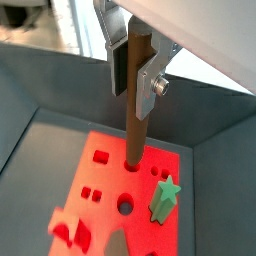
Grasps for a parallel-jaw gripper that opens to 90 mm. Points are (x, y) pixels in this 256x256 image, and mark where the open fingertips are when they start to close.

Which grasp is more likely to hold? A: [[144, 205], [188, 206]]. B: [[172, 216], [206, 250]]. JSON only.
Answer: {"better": "A", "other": "finger_hits_object"}

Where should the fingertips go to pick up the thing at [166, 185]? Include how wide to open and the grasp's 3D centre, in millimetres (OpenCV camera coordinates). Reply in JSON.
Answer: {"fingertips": [[150, 183], [179, 212]], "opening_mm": 57, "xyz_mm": [67, 88, 262]}

